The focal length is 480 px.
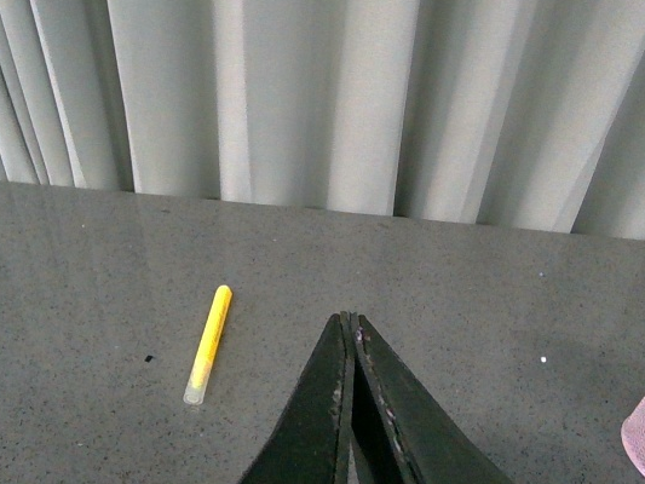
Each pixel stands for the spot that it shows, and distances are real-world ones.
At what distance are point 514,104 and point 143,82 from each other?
1.466ft

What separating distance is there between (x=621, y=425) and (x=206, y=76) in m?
0.553

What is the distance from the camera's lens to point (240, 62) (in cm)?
54.4

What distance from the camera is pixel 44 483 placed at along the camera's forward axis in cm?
31.1

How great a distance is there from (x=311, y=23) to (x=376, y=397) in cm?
54.2

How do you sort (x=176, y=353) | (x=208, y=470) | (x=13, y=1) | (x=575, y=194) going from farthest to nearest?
(x=575, y=194) → (x=13, y=1) → (x=176, y=353) → (x=208, y=470)

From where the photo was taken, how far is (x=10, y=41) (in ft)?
1.731

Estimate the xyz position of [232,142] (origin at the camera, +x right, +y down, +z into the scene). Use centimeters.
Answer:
(-11.4, -12.7, 60.5)

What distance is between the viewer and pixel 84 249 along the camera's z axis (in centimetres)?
53.3

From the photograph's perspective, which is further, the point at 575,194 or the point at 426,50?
the point at 575,194

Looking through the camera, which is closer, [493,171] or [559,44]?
[559,44]

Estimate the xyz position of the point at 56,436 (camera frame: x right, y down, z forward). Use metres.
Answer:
(-0.193, 0.141, 0.340)

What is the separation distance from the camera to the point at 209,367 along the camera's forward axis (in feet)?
1.303

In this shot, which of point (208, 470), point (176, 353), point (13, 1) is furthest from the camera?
point (13, 1)

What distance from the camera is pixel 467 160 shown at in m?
0.599

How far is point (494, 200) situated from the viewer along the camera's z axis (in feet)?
2.203

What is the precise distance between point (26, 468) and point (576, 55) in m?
0.642

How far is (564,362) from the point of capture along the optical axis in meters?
0.452

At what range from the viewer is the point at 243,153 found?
609mm

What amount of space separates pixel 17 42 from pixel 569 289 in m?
0.685

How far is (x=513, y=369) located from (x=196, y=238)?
36.4 centimetres

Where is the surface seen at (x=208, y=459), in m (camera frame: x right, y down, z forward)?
(-0.080, 0.152, 0.337)

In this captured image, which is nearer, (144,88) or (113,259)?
(113,259)
